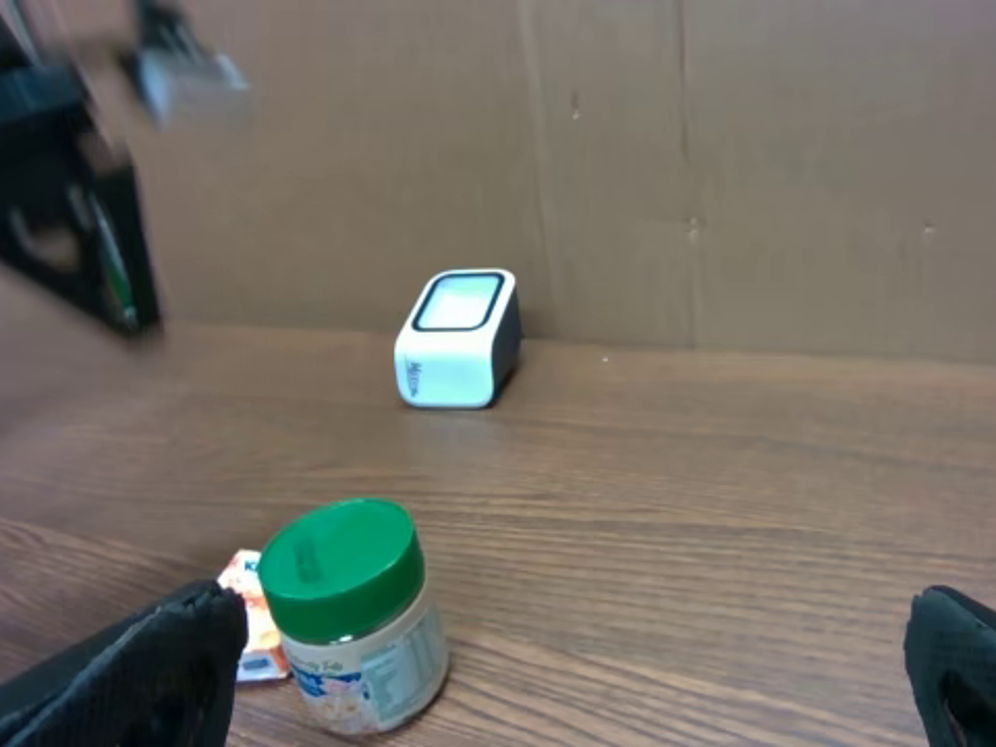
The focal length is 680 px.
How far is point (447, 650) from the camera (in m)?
0.31
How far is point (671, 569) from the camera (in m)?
0.37
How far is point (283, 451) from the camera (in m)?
0.54
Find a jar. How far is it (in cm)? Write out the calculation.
Location: (341, 571)
Edges: (284, 641), (430, 595)
Span in the image = sqrt((430 - 284)**2 + (641 - 595)**2) = 153 px
Real span ~ 5.9 cm
Distance = focal length * real span / span in the image = 680 * 5.9 / 153 = 26.2 cm
